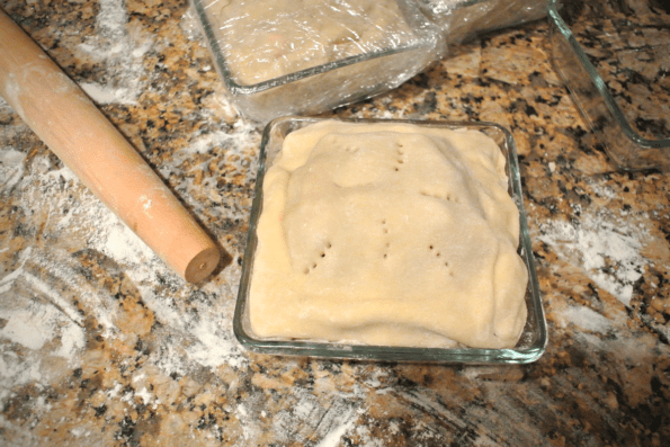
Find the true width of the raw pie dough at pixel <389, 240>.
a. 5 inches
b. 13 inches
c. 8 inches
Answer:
c
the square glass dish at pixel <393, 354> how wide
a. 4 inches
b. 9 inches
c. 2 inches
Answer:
b
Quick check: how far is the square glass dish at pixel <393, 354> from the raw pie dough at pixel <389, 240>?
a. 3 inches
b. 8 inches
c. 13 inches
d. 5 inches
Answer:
a
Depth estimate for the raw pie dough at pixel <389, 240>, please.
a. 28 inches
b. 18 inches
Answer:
b
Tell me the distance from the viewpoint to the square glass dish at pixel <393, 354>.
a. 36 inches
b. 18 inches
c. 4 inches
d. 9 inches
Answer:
b
